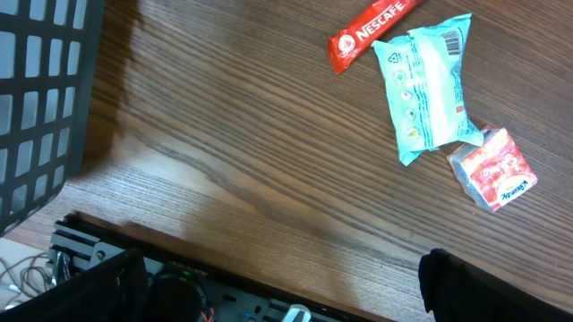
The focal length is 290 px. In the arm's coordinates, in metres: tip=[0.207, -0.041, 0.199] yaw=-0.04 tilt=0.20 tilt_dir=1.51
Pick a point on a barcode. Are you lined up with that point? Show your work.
Barcode: pixel (450, 37)
Spot straight below the gripper: (285, 141)
Error right in the picture ≈ 0.139 m
Error up in the picture ≈ 0.099 m
Picture right, in the arm's axes = (cos(yaw), sin(yaw)) = (cos(-0.04), sin(-0.04)) = (0.999, -0.040)
Picture up, in the arm's axes = (-sin(yaw), cos(yaw)) = (0.040, 0.999)
Move = error right · picture right + error up · picture up = 0.139 · (0.999, -0.040) + 0.099 · (0.040, 0.999) = (0.143, 0.093) m
Goal = tip + move = (0.207, -0.041) + (0.143, 0.093) = (0.350, 0.052) m
Length of the move = √(0.143² + 0.093²) = 0.171 m
Lined up (within 0.02 m)? 0.171 ≥ 0.02, so no
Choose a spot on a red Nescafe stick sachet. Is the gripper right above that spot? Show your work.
Red Nescafe stick sachet: pixel (353, 40)
Spot straight below the gripper: (285, 141)
Error right in the picture ≈ 0.061 m
Error up in the picture ≈ 0.098 m
Picture right, in the arm's axes = (cos(yaw), sin(yaw)) = (cos(-0.04), sin(-0.04)) = (0.999, -0.040)
Picture up, in the arm's axes = (-sin(yaw), cos(yaw)) = (0.040, 0.999)
Move = error right · picture right + error up · picture up = 0.061 · (0.999, -0.040) + 0.098 · (0.040, 0.999) = (0.065, 0.095) m
Goal = tip + move = (0.207, -0.041) + (0.065, 0.095) = (0.272, 0.054) m
Length of the move = √(0.065² + 0.095²) = 0.115 m
Lined up (within 0.02 m)? 0.115 ≥ 0.02, so no
